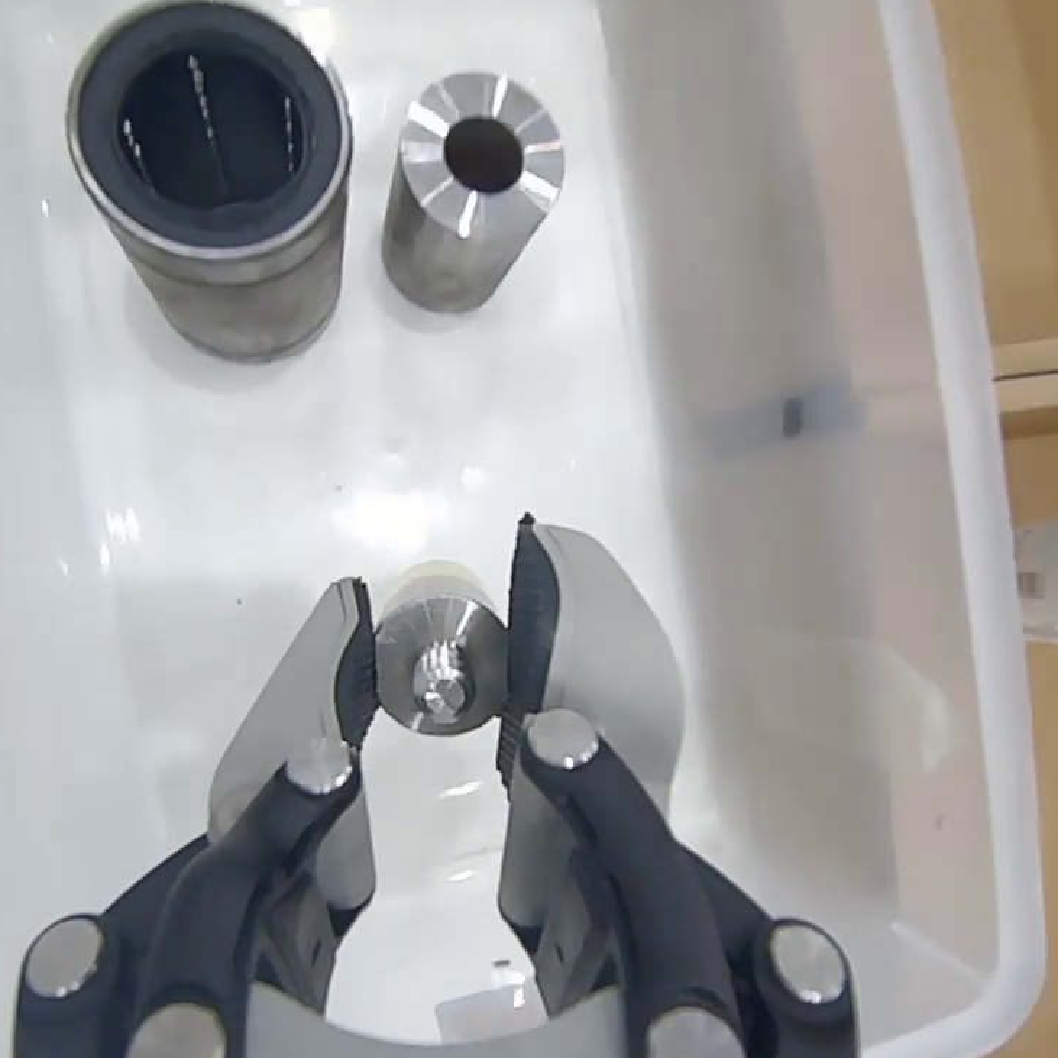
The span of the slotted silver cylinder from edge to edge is 3.5 cm.
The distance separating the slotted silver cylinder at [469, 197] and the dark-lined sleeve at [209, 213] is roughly 5.8 cm.
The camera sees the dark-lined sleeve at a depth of 12.6 cm.
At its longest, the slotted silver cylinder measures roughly 5.9 cm.
